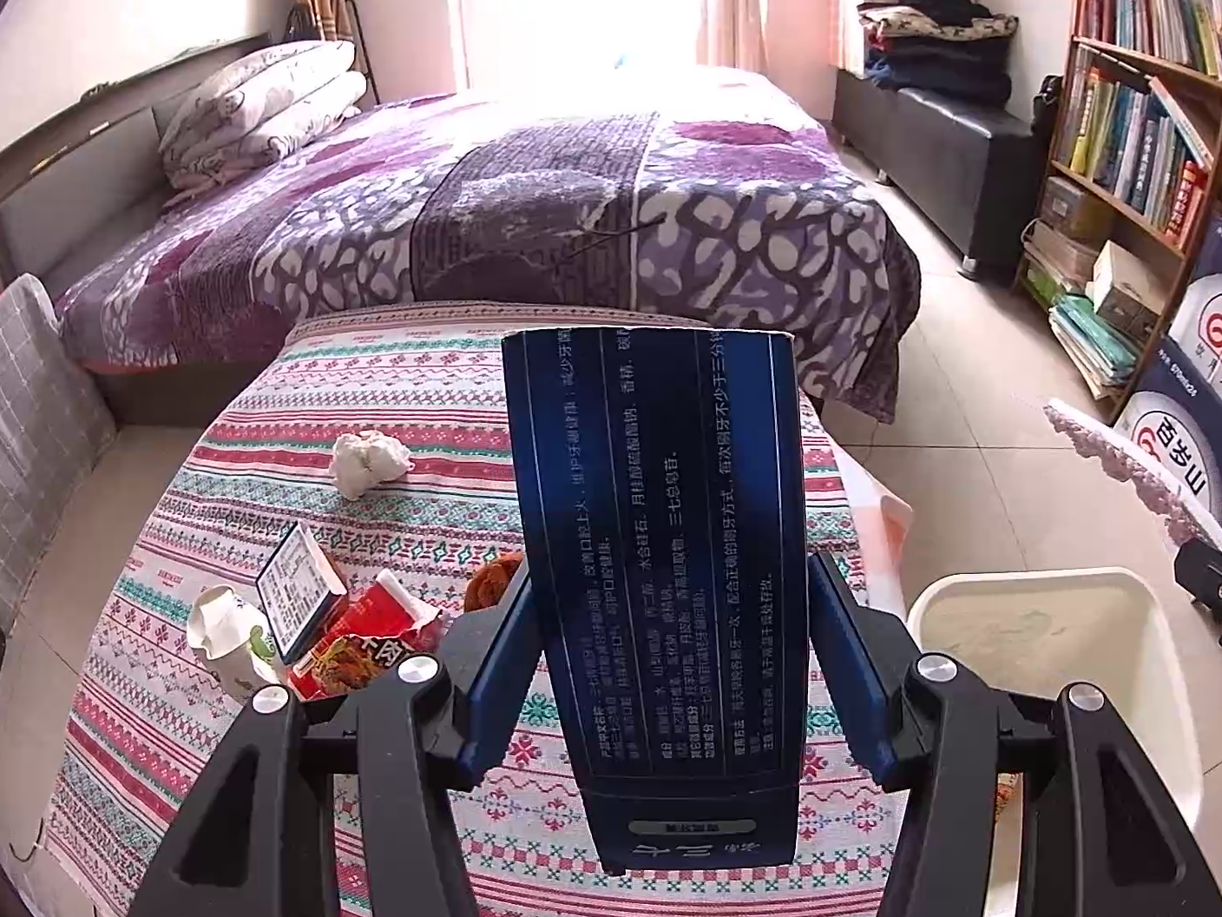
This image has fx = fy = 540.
The tall dark-blue printed carton or the striped-cloth bench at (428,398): which one is farther away from the camera?
=> The striped-cloth bench
Can I get the width of the tall dark-blue printed carton?
=> ~5.4 centimeters
